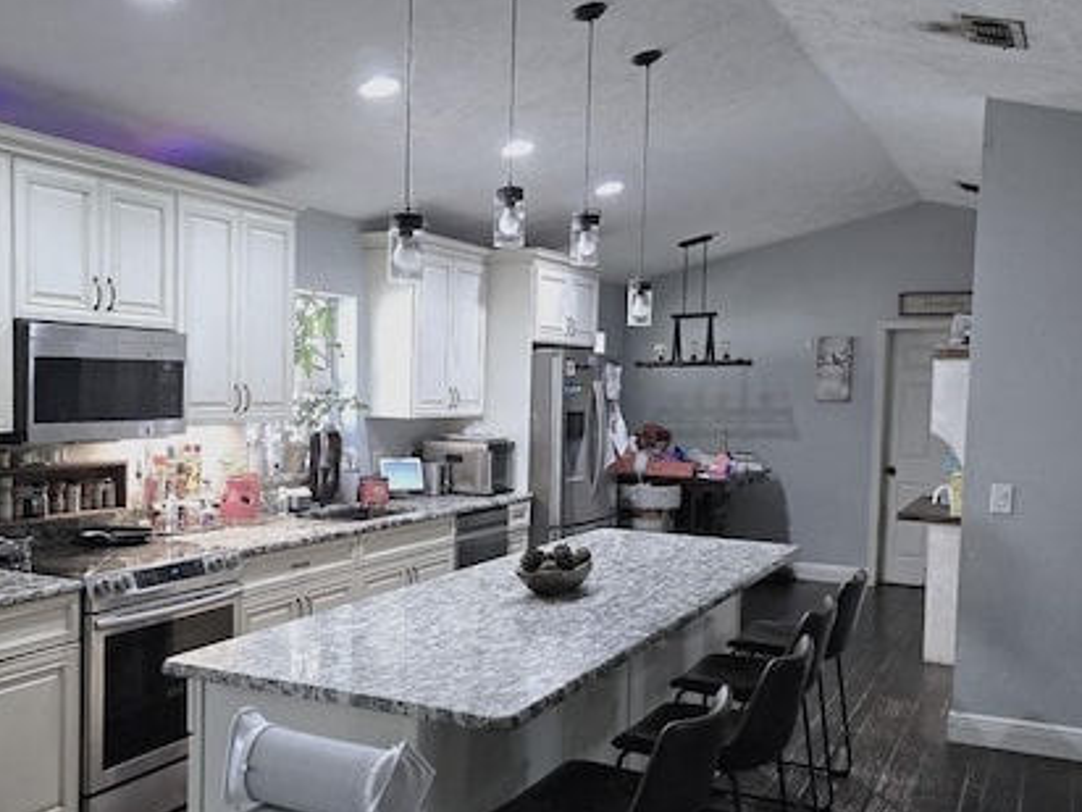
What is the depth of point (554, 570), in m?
3.29
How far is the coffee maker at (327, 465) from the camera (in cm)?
554.3
